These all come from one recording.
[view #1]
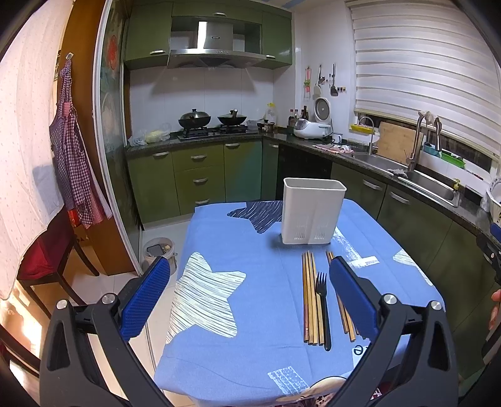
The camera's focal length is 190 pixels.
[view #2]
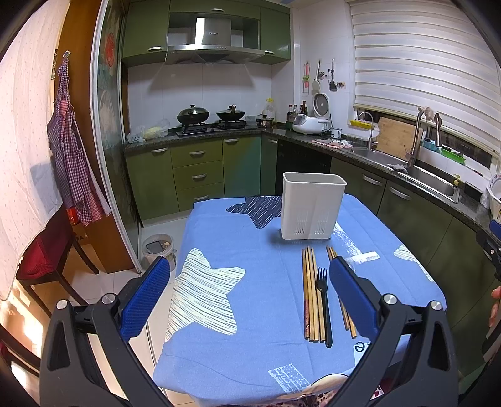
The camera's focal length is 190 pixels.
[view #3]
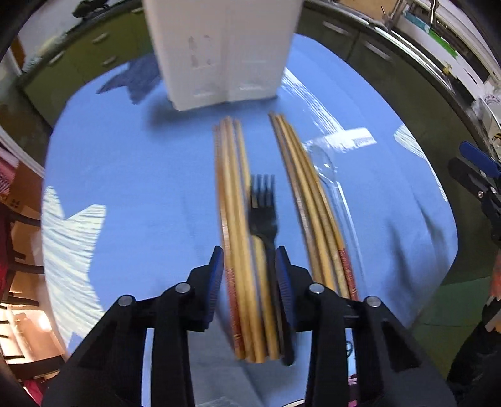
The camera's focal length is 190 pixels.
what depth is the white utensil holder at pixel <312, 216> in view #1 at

0.435 m

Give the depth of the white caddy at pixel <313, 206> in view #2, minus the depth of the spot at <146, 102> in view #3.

0.212 m

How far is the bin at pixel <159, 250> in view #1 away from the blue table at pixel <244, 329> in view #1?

1.181 m

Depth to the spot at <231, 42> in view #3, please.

0.133 m

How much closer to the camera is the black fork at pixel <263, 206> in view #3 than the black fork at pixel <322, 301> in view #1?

0.147 m

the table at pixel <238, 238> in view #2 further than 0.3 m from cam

yes

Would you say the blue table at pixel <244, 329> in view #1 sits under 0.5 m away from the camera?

yes

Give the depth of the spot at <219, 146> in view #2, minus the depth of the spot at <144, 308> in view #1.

1.598 m

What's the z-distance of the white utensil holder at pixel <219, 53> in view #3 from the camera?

0.142 m

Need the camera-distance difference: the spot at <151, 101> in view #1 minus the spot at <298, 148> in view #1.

0.274 m

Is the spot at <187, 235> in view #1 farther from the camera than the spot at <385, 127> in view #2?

no

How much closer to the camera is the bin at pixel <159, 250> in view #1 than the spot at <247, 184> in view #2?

0.745 m

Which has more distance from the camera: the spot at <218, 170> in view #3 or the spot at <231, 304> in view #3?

the spot at <218, 170> in view #3

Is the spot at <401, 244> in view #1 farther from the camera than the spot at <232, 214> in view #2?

yes

